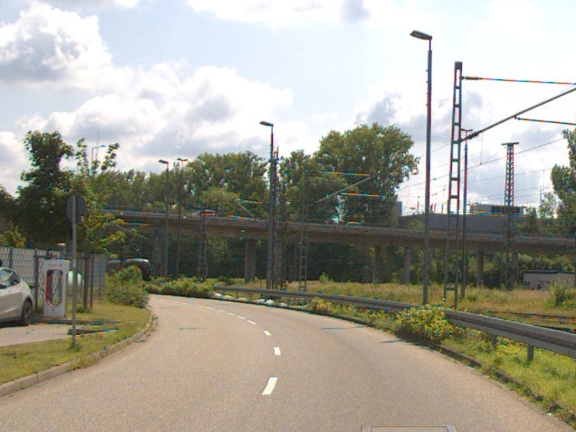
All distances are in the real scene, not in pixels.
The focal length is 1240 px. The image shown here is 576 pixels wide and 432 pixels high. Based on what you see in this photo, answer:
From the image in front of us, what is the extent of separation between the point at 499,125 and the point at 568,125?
2.18 metres

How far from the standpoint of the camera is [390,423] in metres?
13.6

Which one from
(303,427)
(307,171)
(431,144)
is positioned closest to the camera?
(303,427)

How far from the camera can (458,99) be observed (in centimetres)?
3552

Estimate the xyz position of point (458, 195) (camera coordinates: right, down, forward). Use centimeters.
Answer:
(488, -57, 3542)

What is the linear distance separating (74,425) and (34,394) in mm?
4059

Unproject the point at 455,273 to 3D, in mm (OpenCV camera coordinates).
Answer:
(4788, 1554, 35319)

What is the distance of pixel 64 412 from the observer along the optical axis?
15.4 meters

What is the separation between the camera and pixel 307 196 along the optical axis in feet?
220

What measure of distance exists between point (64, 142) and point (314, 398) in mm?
25982

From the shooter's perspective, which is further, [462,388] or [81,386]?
[81,386]

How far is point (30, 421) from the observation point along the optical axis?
1445 centimetres

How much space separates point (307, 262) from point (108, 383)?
4765 centimetres

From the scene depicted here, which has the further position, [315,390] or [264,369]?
[264,369]

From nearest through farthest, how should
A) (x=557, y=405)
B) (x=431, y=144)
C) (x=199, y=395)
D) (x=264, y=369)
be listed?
(x=557, y=405), (x=199, y=395), (x=264, y=369), (x=431, y=144)

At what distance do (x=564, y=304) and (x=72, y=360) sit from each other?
5084 centimetres

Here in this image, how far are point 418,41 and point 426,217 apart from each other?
6.23m

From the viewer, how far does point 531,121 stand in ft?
117

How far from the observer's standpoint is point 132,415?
48.3ft

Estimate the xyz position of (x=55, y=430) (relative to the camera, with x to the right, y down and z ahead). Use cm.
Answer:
(-243, 216, 1350)

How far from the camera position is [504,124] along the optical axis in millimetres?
35660

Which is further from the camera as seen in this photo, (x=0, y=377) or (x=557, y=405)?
(x=0, y=377)

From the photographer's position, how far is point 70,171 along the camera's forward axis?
41848 mm
